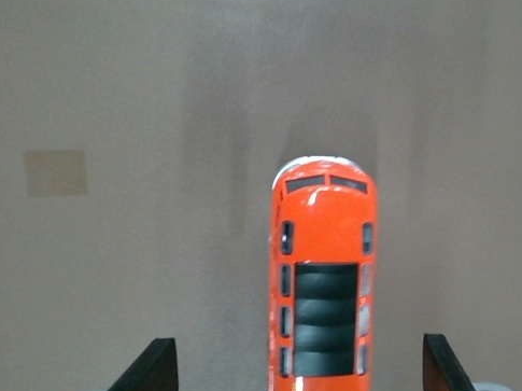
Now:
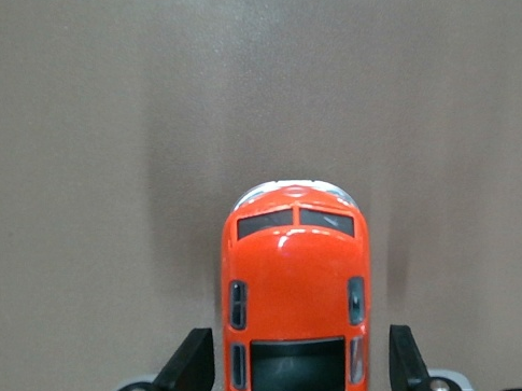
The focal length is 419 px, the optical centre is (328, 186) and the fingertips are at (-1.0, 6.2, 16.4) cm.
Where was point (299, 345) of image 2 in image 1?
[328, 266]
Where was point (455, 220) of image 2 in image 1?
[441, 192]
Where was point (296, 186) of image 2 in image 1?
[325, 161]
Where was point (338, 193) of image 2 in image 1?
[355, 166]
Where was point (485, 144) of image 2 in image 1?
[467, 135]
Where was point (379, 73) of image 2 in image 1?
[387, 78]
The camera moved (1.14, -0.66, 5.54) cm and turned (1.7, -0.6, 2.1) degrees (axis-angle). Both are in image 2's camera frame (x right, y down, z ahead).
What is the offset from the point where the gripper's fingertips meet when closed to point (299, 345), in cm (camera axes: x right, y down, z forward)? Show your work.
In image 1: (328, 266)
Lens distortion: small
Without the rotation = (328, 266) rotated by (-1.7, 0.6, -2.1) degrees = (336, 279)
Disparity in y = 279 - 345 = -66 px
Pixels from centre = 279 - 186 = 93 px
Depth = (focal length × move down - pixels from centre × move ahead) / disparity = (419 × (-0.66) - 93 × 5.54) / (-66) = (-276.54 - 515.22) / (-66) = -791.76 / (-66) = 12.0 cm
Right of the camera = (x - centre x) × depth / focal length = (299 - 328) × 12.0 / 419 = -0.8 cm
Down from the camera = (y - centre y) × depth / focal length = (345 - 186) × 12.0 / 419 = 4.6 cm
From the fingertips = (right, down, depth) - fingertips = (-0.8, 4.6, 12.0) - (-1.0, 6.2, 16.4) = (0.2, -1.6, -4.4) cm
Between the fingers? no
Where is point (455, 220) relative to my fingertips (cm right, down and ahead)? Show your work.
In image 1: (441, 192)
Lens distortion: small
Without the rotation = (441, 192) rotated by (-1.7, 0.6, -2.1) degrees = (446, 200)
Disparity in y = 200 - 220 = -20 px
Pixels from centre = 200 - 186 = 14 px
Depth = (focal length × move down - pixels from centre × move ahead) / disparity = (419 × (-0.66) - 14 × 5.54) / (-20) = (-276.54 - 77.56) / (-20) = -354.1 / (-20) = 17.7 cm
Right of the camera = (x - centre x) × depth / focal length = (455 - 328) × 17.7 / 419 = 5.4 cm
Down from the camera = (y - centre y) × depth / focal length = (220 - 186) × 17.7 / 419 = 1.4 cm
From the fingertips = (right, down, depth) - fingertips = (5.4, 1.4, 17.7) - (-1.0, 6.2, 16.4) = (6.4, -4.8, 1.3) cm
Between the fingers? no
